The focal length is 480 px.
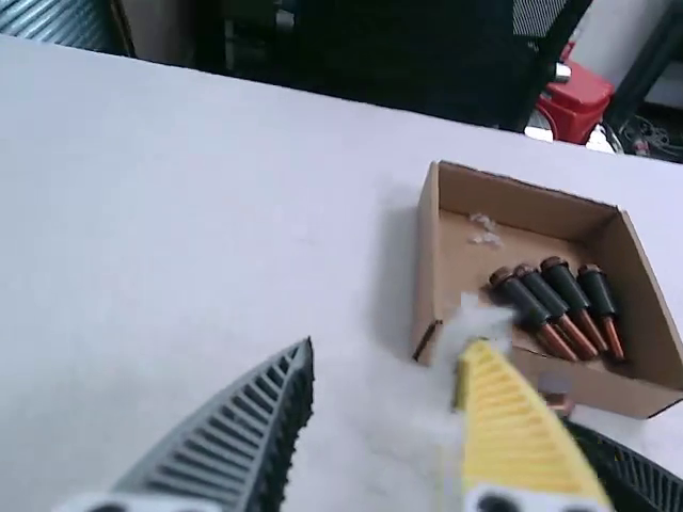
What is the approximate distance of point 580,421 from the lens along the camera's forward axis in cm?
28.4

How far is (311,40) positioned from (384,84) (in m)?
0.136

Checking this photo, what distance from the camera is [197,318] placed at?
28.9 cm

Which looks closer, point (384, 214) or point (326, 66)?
point (384, 214)

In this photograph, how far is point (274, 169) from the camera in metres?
0.397

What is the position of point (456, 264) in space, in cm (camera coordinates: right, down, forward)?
(8.3, 0.5, 35.1)

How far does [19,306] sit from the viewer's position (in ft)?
0.903

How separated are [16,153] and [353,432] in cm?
31.8

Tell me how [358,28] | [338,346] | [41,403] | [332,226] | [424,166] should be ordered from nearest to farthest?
[41,403] → [338,346] → [332,226] → [424,166] → [358,28]

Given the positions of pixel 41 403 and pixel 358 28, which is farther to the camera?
pixel 358 28

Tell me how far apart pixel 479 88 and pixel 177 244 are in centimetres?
64.9

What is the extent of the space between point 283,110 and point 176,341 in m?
0.262

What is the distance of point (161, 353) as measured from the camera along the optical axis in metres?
0.270

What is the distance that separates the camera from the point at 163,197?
35.3cm

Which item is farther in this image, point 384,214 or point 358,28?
point 358,28

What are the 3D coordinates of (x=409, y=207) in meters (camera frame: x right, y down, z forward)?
(0.054, -0.040, 0.392)

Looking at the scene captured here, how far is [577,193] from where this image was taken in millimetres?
446

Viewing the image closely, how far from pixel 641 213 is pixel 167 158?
0.418 meters

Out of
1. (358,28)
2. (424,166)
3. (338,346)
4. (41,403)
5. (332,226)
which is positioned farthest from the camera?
(358,28)

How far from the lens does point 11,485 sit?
21.4 centimetres

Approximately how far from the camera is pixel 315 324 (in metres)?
0.300

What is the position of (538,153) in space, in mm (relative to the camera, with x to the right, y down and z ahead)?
(195, -103, 481)

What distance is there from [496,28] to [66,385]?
74.6 cm
